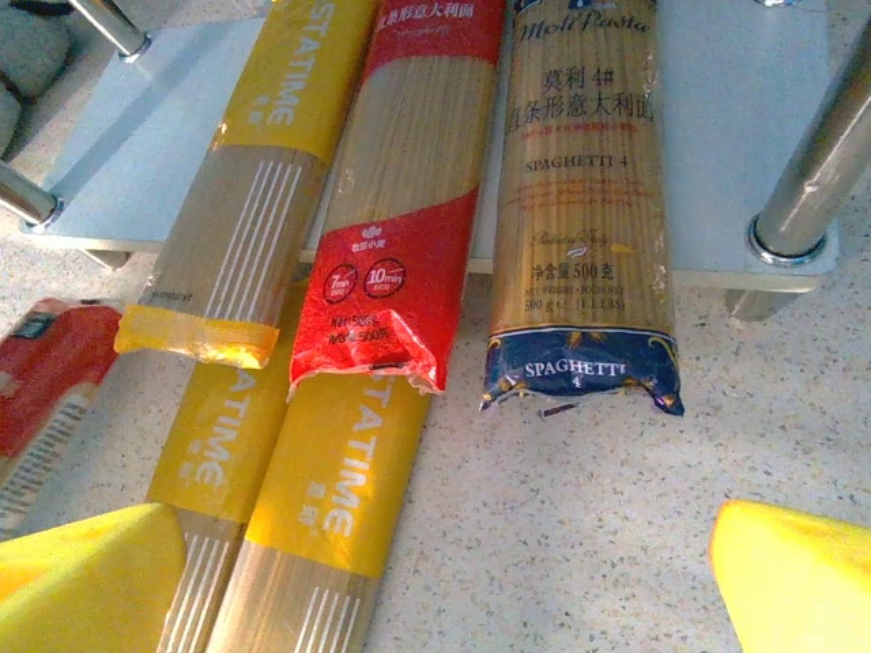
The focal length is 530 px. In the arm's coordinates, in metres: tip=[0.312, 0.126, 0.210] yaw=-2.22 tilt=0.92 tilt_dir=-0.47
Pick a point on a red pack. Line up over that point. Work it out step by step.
Red pack: pixel (388, 272)
Where the gripper would land: (540, 564)
Offset right in the picture ≈ -0.050 m
Offset up in the picture ≈ 0.121 m
Picture right, in the arm's axes = (cos(yaw), sin(yaw)) = (cos(-2.22), sin(-2.22)) = (-0.605, -0.797)
Picture up, in the arm's axes = (-sin(yaw), cos(yaw)) = (0.797, -0.605)
Move = offset right * picture right + offset up * picture up = -0.050 * (-0.605, -0.797) + 0.121 * (0.797, -0.605) = (0.127, -0.033) m
Goal = tip + move = (0.312, 0.126) + (0.127, -0.033) = (0.439, 0.093) m
Distance to move = sqrt(0.127^2 + (-0.033)^2) = 0.131 m
Lined up before moving (within 0.02 m)? 0.131 >= 0.02, so no
